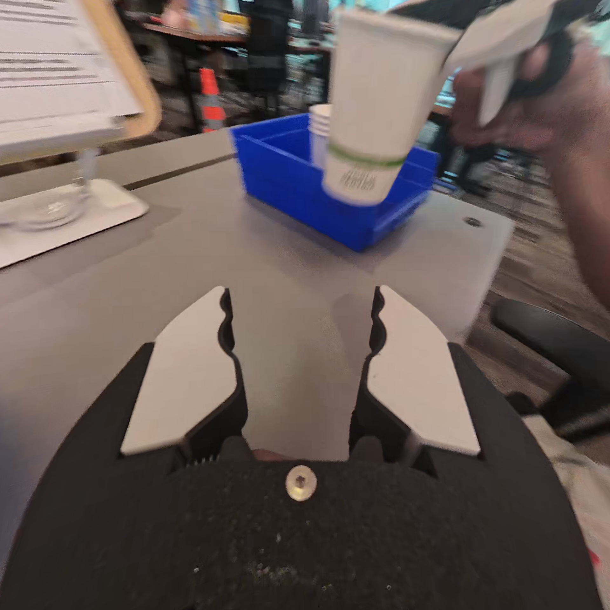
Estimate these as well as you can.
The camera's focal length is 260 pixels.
Which object, point (499, 180) or point (247, 326), has more distance to the camera?
point (499, 180)
Which object, point (472, 517) or point (507, 273), has more distance to the camera?
point (507, 273)
Which object, point (391, 298) or point (254, 386), has more distance to the camera?
point (254, 386)
